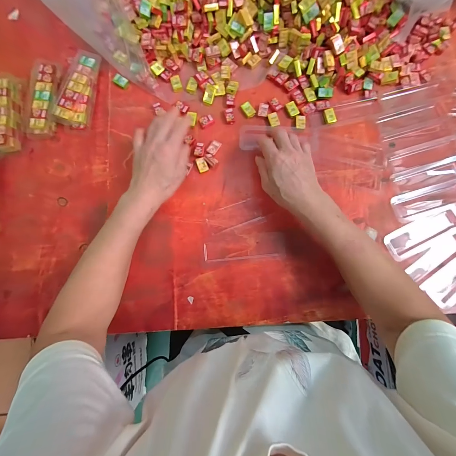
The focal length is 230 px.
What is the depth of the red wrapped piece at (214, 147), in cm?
40.1
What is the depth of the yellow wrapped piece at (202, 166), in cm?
39.5
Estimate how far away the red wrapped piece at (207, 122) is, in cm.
41.0
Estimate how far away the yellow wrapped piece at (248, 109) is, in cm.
41.4
